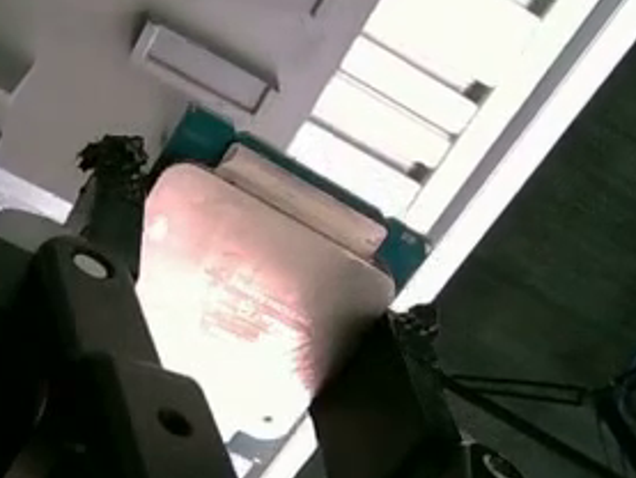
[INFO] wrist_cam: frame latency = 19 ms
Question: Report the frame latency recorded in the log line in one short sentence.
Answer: The frame latency is 19 ms.

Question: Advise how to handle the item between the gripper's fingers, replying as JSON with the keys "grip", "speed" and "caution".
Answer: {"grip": "gentle but firm, on both side edges", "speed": "slow", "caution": "keep it clear of the white structure beside it"}

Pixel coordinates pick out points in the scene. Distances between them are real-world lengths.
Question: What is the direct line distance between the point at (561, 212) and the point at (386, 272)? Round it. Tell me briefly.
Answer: Roughly 50 inches.

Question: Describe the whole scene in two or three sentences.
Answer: Two black gripper fingers reach in from the lower part of the view, on either side of a pale, rounded flat object with faint reddish markings and a teal part behind it. A bright white structure with slats or panels is at the upper right, next to a dark area. A pale rectangular fixture sits on the grey surface at the upper left.

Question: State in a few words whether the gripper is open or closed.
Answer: Partly open, around an object

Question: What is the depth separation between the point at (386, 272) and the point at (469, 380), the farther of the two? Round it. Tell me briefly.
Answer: 49 inches.

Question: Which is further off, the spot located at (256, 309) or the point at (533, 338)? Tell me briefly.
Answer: The point at (533, 338) is further away.

